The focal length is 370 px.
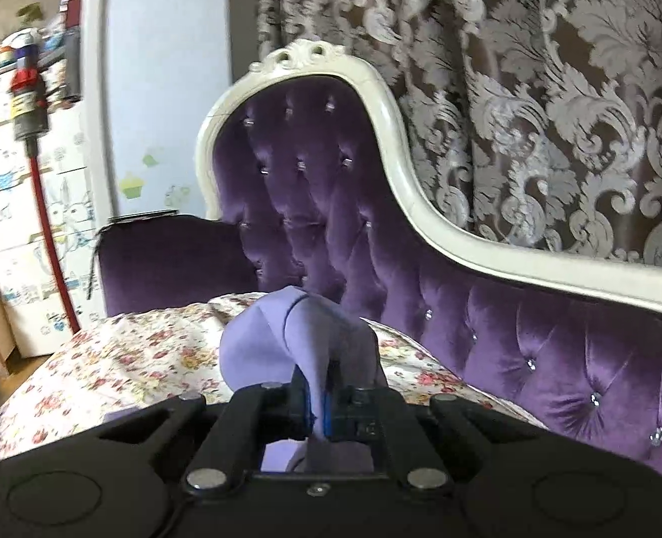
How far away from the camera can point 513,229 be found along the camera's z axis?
444 millimetres

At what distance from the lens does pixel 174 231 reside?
2.409 feet

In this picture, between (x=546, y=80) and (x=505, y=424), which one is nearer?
(x=505, y=424)

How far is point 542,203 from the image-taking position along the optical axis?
393 mm

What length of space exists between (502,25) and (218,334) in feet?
1.851

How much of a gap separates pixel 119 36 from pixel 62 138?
1.702ft

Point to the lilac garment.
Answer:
[300, 341]

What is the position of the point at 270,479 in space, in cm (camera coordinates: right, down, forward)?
(-1.0, 3.6, 5.6)

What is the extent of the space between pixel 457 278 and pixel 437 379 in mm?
141

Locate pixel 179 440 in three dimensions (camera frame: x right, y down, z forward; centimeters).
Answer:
(-3.1, 3.5, 6.7)

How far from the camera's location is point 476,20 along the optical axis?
34.6 cm

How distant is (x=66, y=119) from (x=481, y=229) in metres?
1.337

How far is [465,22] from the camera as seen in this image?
0.360 meters

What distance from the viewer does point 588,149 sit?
0.960ft

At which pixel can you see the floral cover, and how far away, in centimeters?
(124, 356), 48.6 centimeters

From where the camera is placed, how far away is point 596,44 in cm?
22.4

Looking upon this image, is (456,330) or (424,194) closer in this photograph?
(456,330)

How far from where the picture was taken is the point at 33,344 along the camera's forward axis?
1.135 m

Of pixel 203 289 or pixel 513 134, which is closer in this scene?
pixel 513 134
